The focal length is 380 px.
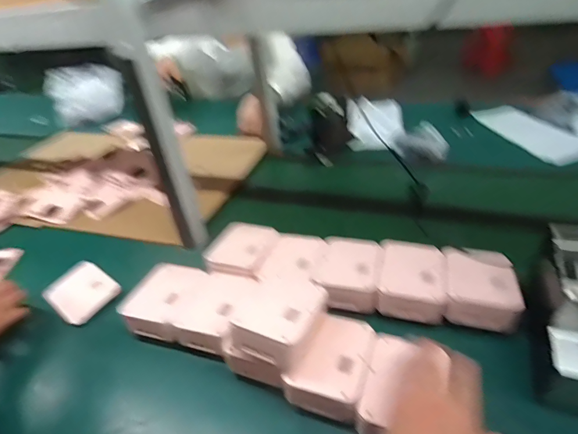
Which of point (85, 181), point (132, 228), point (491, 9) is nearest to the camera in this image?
point (491, 9)

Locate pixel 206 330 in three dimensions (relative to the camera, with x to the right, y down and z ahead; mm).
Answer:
(-122, 166, 556)

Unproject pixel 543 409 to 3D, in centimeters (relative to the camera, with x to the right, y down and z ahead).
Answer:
(31.8, 24.0, 47.4)

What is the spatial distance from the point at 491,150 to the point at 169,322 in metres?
0.914

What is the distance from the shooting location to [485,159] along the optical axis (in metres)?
1.034

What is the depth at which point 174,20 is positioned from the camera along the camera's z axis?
1.846 ft

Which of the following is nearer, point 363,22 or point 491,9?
point 363,22

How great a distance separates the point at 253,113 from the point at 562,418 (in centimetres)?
95.3

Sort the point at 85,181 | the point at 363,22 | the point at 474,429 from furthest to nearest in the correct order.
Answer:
the point at 85,181 > the point at 363,22 > the point at 474,429

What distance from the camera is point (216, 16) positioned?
1.806ft

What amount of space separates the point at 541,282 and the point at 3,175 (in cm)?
142.0

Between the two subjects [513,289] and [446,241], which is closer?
[513,289]

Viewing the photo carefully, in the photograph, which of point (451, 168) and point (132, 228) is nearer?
point (132, 228)

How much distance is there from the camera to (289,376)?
0.483 metres

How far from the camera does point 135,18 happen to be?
1.812ft

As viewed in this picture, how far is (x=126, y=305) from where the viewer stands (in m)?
0.612

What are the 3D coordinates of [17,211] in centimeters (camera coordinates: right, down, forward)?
(-68.0, -1.4, 94.8)

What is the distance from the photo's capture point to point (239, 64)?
1448 mm

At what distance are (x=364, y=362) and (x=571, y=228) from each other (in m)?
0.321

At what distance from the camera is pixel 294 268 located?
62.6cm

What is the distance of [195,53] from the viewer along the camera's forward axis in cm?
145.6

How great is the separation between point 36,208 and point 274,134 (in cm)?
64.2

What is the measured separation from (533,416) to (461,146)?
2.553 feet
